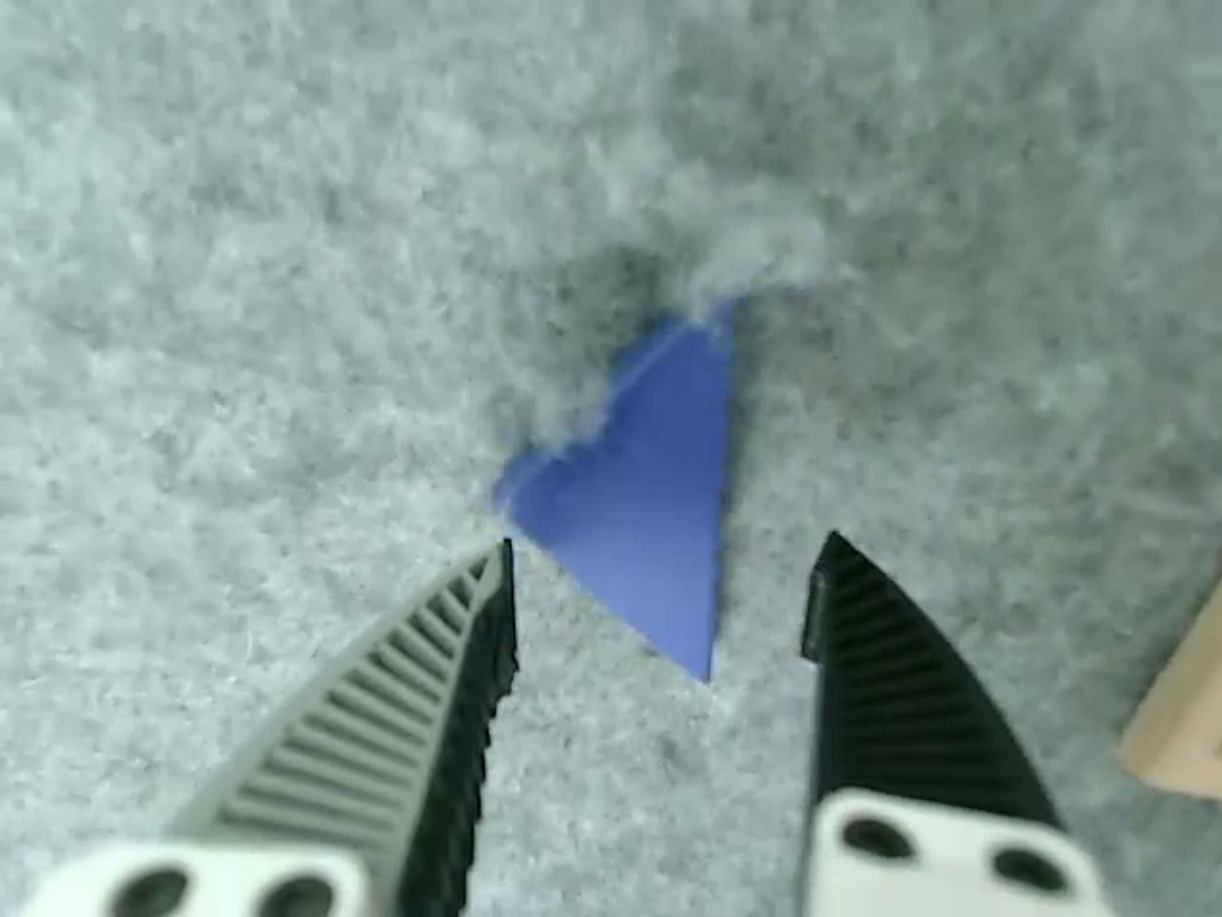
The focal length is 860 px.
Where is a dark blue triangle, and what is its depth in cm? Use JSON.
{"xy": [644, 499], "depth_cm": 12.8}
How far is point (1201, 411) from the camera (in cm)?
12.6
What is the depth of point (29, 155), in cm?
10.9
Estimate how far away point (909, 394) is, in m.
0.12
